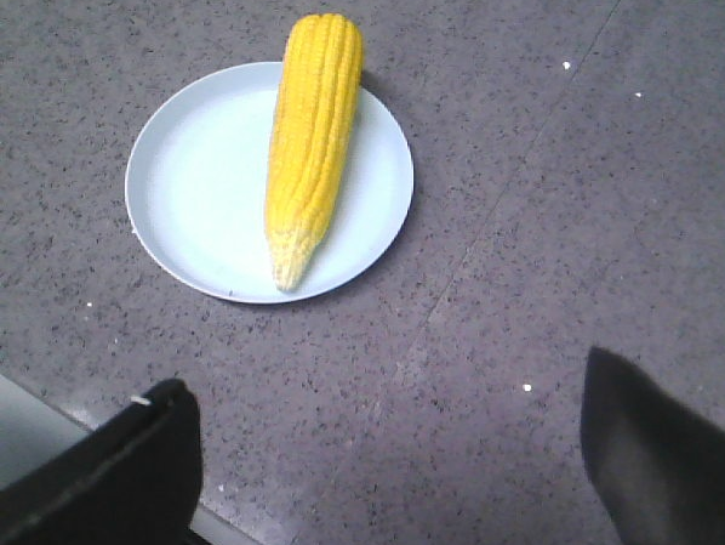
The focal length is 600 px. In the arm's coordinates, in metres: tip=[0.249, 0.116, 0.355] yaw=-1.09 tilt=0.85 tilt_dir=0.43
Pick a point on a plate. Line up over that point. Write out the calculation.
Plate: at (198, 159)
Where the gripper would land: (375, 518)
Offset right in the picture ≈ -0.121 m
Offset up in the picture ≈ 0.227 m
Picture right, in the arm's axes = (cos(yaw), sin(yaw)) = (cos(-1.09), sin(-1.09)) = (0.462, -0.887)
Picture up, in the arm's axes = (-sin(yaw), cos(yaw)) = (0.887, 0.462)
Move = offset right · picture right + offset up · picture up = -0.121 · (0.462, -0.887) + 0.227 · (0.887, 0.462) = (0.145, 0.212) m
Goal = tip + move = (0.249, 0.116) + (0.145, 0.212) = (0.394, 0.328) m
Distance to move = √(0.145² + 0.212²) = 0.257 m
Lined up to begin with (within 0.02 m)? 0.257 ≥ 0.02, so no
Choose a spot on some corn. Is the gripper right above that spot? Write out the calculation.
Corn: at (324, 49)
Where the gripper would land: (375, 518)
Offset right in the picture ≈ -0.033 m
Offset up in the picture ≈ 0.268 m
Picture right, in the arm's axes = (cos(yaw), sin(yaw)) = (cos(-1.09), sin(-1.09)) = (0.462, -0.887)
Picture up, in the arm's axes = (-sin(yaw), cos(yaw)) = (0.887, 0.462)
Move = offset right · picture right + offset up · picture up = -0.033 · (0.462, -0.887) + 0.268 · (0.887, 0.462) = (0.222, 0.153) m
Goal = tip + move = (0.249, 0.116) + (0.222, 0.153) = (0.471, 0.269) m
Distance to move = √(0.222² + 0.153²) = 0.270 m
Lined up (within 0.02 m)? 0.270 ≥ 0.02, so no
